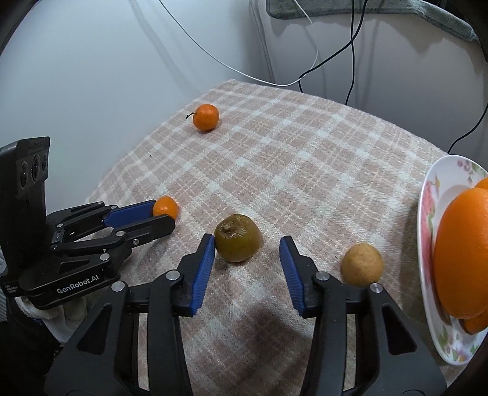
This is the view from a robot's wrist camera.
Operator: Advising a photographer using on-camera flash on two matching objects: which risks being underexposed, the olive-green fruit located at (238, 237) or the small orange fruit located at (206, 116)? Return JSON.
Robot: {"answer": "the small orange fruit"}
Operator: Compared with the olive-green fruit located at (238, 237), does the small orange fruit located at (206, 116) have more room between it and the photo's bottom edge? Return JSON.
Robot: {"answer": "yes"}
